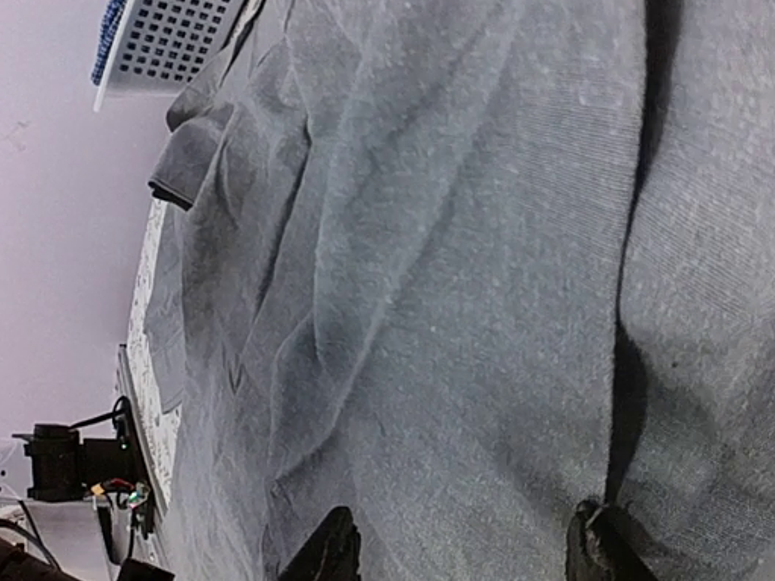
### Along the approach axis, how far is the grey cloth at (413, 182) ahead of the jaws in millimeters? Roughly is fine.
Approximately 102 mm.

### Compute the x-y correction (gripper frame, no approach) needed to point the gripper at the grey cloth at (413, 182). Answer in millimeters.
It's 14 mm to the left and 39 mm up in the gripper's frame.

